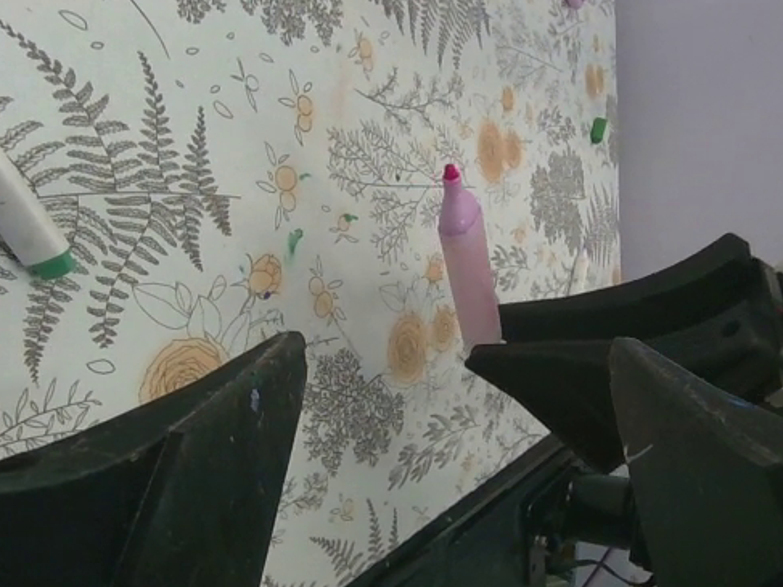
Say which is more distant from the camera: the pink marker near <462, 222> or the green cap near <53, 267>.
The pink marker
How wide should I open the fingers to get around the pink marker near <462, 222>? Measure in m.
0.018 metres
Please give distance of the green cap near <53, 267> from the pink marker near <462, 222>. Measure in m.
0.133 metres
